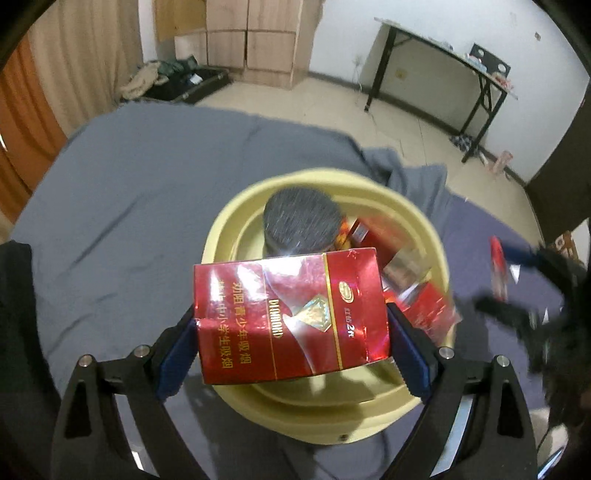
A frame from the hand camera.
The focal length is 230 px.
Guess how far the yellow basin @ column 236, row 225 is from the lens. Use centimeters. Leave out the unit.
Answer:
22.5
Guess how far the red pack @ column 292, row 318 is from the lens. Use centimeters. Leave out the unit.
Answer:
9.1
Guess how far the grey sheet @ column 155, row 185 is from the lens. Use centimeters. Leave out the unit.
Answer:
26.6
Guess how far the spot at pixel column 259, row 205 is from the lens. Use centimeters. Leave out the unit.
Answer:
23.9
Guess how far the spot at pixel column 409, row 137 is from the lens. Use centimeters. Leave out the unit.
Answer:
124.0
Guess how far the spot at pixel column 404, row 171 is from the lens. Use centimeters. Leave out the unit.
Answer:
30.2
